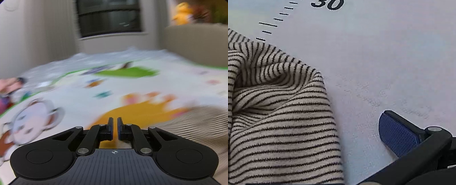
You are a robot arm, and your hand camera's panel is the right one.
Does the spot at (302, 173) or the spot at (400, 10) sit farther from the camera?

The spot at (400, 10)

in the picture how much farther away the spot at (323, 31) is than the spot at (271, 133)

83 mm

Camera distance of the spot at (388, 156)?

130 mm

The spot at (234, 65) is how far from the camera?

137 mm

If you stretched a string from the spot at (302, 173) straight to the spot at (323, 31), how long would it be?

124 mm

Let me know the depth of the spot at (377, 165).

127 mm

